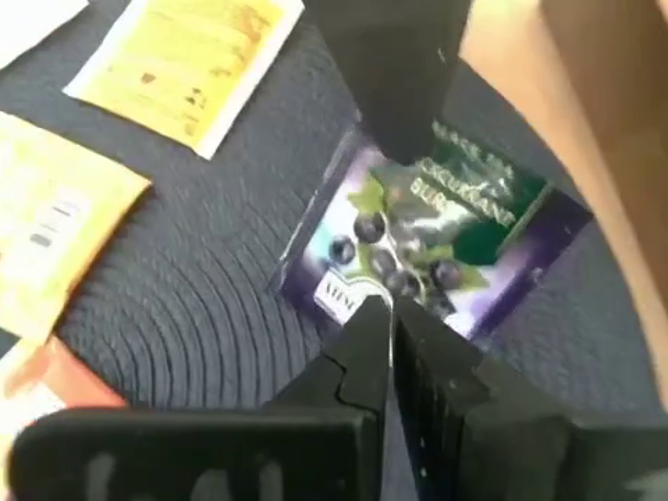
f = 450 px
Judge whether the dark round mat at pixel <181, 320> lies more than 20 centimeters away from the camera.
no

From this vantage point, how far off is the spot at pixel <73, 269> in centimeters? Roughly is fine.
15

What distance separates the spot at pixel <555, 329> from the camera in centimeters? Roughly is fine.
15

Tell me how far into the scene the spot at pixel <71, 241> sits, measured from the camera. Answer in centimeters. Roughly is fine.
15

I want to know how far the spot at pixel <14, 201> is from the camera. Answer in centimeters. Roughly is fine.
16

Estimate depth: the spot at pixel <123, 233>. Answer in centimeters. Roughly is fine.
16

